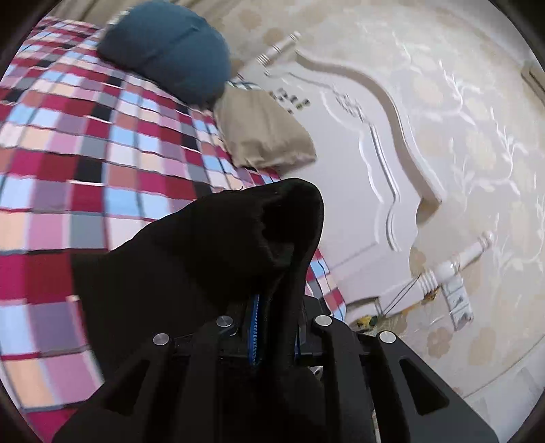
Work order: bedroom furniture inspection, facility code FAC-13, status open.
Based on this photo, what's the distance between the surface at [363, 281] and the white carved headboard at [358, 177]?

39 centimetres.

how far between the surface at [97, 228] and the surface at [420, 341]

100 centimetres.

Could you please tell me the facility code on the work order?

FAC-13

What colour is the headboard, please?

It's white.

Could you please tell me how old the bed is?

I can't tell the bed's age from the photo.

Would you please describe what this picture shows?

A tilted view of a bed with a checked cover, pillows and a carved headboard against a patterned wall, with a dark gripper in the foreground.

